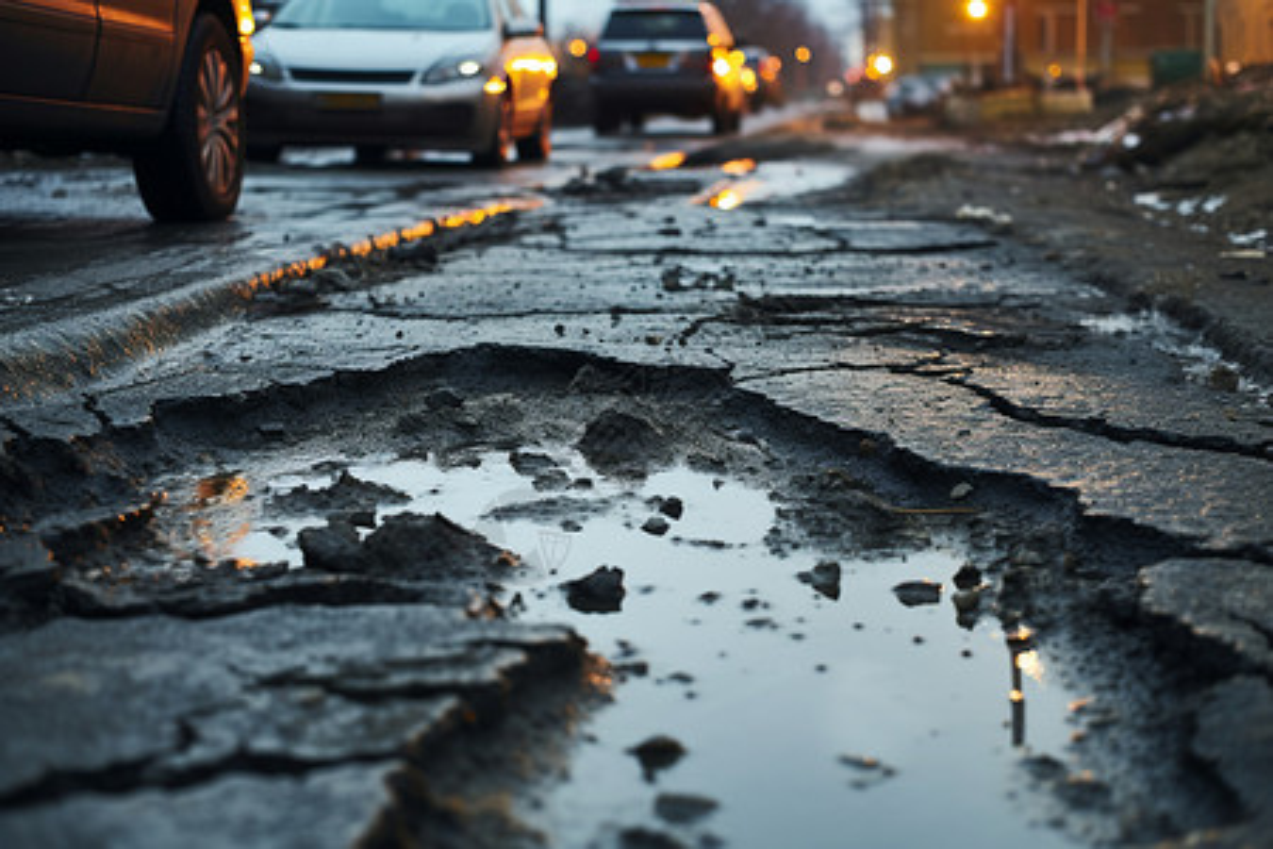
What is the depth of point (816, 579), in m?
2.445
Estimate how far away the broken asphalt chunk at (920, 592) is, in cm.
240.8
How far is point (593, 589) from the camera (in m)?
2.344
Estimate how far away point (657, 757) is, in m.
1.797
